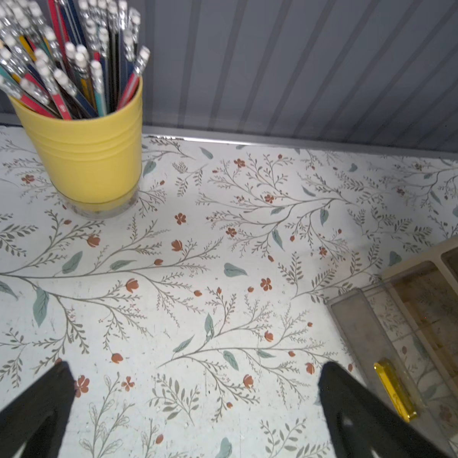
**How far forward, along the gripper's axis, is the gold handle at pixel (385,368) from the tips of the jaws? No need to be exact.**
108 mm forward.

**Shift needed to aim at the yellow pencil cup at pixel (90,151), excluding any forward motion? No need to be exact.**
Move the gripper 93 mm left and 42 mm up.

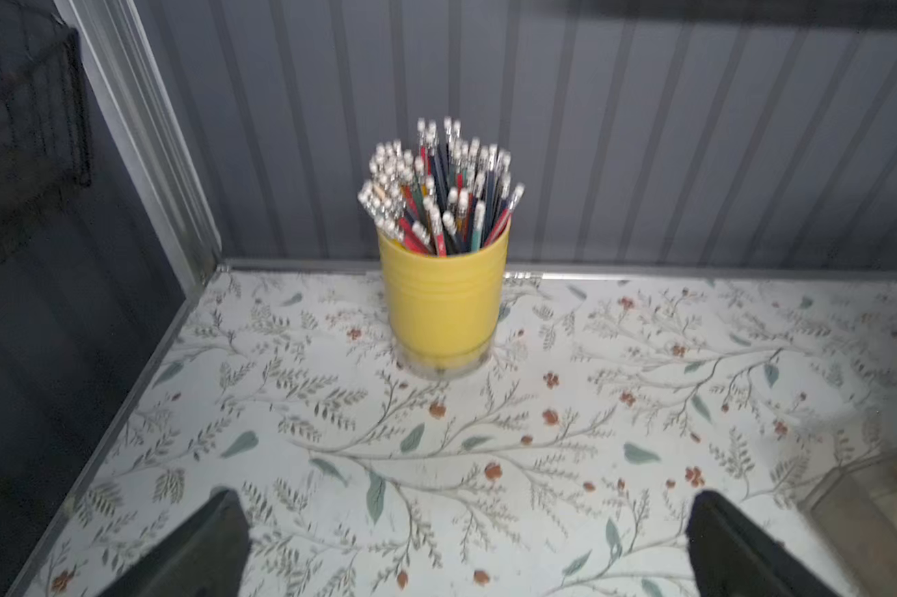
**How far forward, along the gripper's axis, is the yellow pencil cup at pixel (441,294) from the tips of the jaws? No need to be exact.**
253 mm forward.

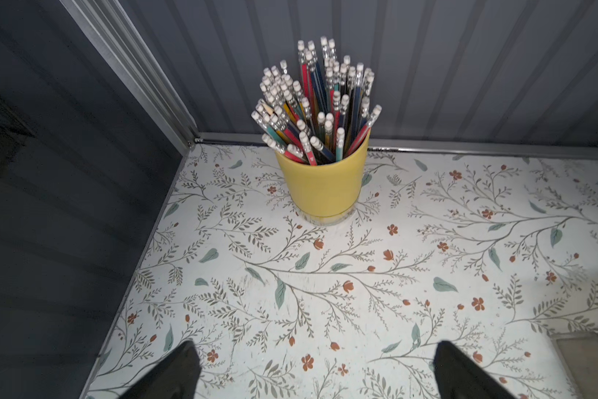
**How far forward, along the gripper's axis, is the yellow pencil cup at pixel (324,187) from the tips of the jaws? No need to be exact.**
200 mm forward.

